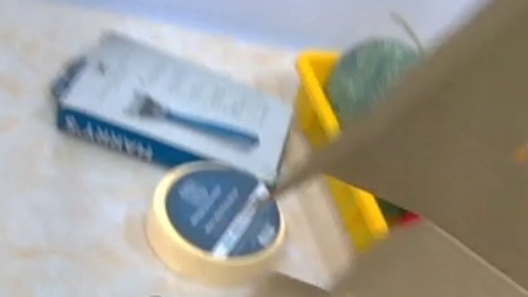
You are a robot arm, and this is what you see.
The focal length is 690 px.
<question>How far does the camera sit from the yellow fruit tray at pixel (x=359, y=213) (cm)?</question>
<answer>61.1</answer>
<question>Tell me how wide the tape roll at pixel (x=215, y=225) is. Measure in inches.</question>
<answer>4.2</answer>
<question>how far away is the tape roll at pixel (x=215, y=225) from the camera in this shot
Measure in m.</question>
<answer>0.544</answer>
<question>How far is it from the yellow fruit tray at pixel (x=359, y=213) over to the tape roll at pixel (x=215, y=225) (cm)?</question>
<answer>13.3</answer>
